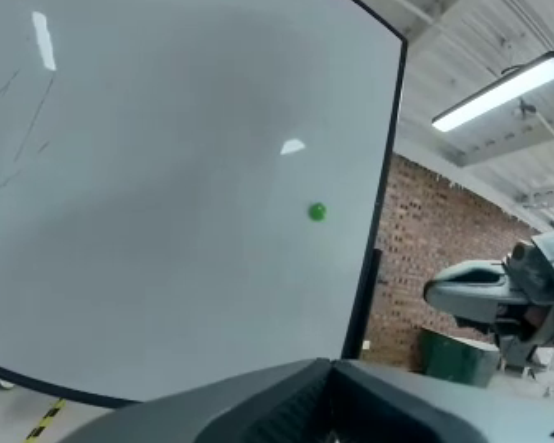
I wonder if the surface at (363, 237) is further away from the camera than the surface at (439, 251).
=> no
is the surface at (460, 96) closer than 5 metres to the camera
=> yes
From the camera's point of view, which is nearer: the surface at (510, 142) or the surface at (380, 139)? Reply in plain English.
=> The surface at (380, 139), I think.
Let me know the depth of the surface at (343, 152). (Unit: meters) A rough figure will do. Reply in plain English.
=> Estimated at 0.47 metres.
Compute the depth of the surface at (384, 94) in camera coordinates. (Unit: meters) A rough figure will do. Reply in plain English.
=> 0.52 metres or so.
